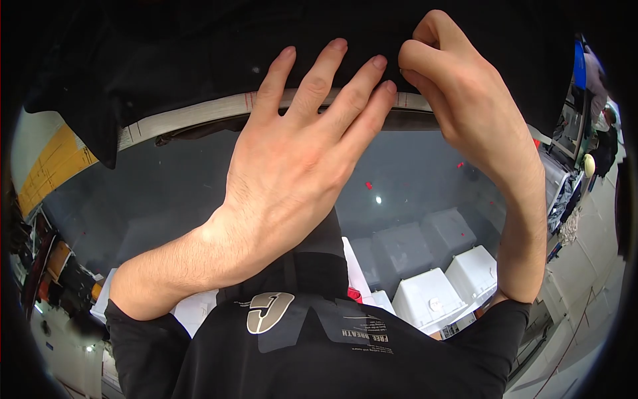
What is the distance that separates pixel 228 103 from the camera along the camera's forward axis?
0.125 metres

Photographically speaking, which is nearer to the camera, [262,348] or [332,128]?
[332,128]

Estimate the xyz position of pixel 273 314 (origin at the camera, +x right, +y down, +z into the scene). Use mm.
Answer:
(-54, 125, 216)

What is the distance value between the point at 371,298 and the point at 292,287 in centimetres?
83.1

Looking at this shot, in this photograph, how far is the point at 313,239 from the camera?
1.569 feet

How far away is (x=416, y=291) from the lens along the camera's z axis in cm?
195.4

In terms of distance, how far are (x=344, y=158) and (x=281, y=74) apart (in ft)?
0.221

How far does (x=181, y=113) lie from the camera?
11.8cm

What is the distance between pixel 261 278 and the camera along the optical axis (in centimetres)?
41.4

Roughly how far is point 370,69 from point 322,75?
39 mm

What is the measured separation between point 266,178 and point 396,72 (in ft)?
0.424

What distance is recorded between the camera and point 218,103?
0.122 metres

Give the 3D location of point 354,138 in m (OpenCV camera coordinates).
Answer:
(0.022, -0.045, 0.123)

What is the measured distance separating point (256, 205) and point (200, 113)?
0.087m

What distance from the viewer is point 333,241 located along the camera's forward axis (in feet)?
1.651

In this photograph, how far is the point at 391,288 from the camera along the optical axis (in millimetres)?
2243

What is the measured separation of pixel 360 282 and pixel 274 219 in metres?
1.133

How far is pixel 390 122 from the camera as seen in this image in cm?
24.5

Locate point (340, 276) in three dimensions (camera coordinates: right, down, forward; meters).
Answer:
(0.052, 0.162, 0.469)
